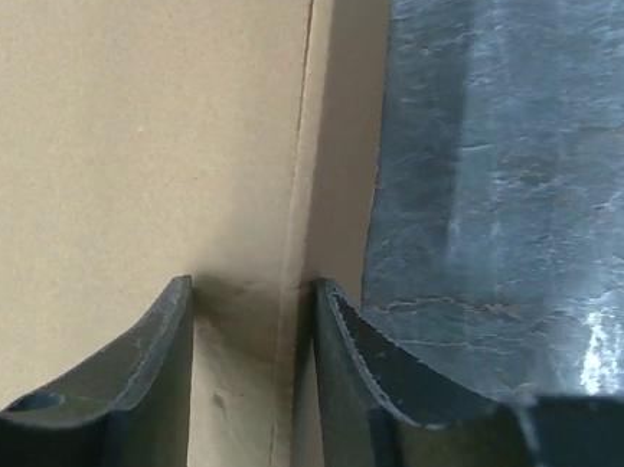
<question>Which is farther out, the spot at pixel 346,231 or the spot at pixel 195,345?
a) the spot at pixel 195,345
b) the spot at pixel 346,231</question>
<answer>b</answer>
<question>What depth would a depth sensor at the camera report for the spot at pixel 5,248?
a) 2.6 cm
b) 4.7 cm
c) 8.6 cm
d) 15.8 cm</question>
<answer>d</answer>
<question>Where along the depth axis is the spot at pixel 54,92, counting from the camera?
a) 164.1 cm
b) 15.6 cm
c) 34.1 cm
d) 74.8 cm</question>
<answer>b</answer>
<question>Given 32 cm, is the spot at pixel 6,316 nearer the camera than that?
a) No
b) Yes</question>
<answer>b</answer>
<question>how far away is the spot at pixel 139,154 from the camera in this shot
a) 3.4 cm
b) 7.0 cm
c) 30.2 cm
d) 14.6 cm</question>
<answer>d</answer>
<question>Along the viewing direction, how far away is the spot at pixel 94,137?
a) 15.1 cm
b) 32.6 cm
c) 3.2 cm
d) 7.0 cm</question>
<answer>a</answer>
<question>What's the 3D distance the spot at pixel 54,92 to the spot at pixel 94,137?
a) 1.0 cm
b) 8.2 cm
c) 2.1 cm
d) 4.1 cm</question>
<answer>c</answer>
